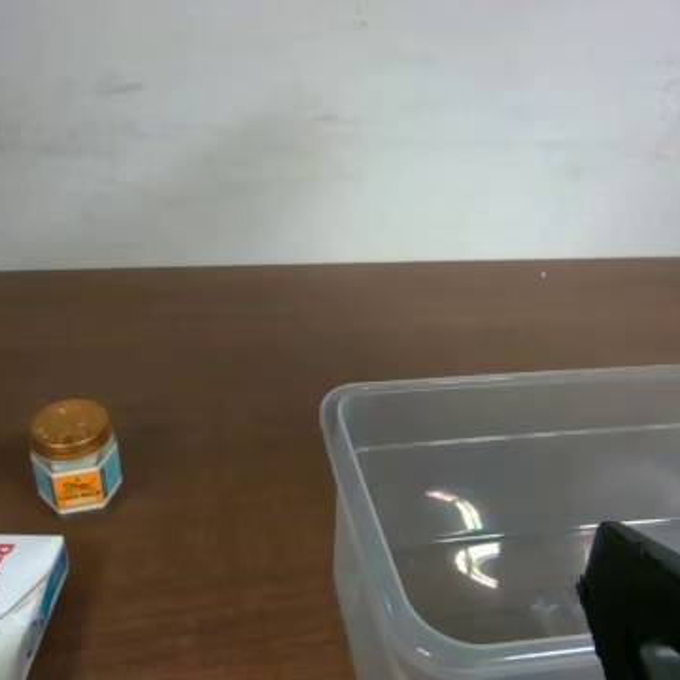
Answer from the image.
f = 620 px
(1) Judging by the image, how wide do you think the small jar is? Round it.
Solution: Looks like 0.04 metres.
